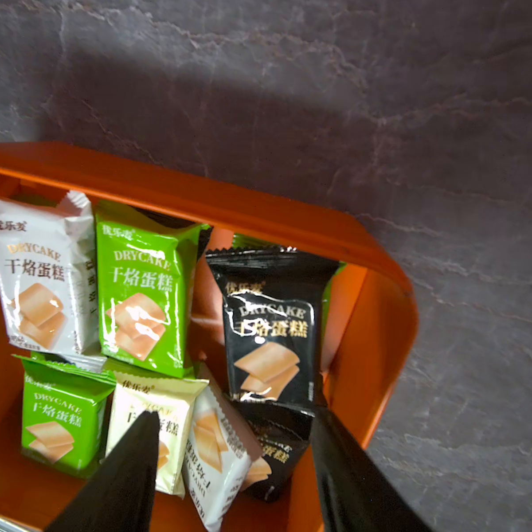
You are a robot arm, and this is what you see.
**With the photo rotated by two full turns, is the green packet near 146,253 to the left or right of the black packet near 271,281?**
Left.

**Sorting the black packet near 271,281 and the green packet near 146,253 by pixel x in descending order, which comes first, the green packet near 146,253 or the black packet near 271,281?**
The black packet.

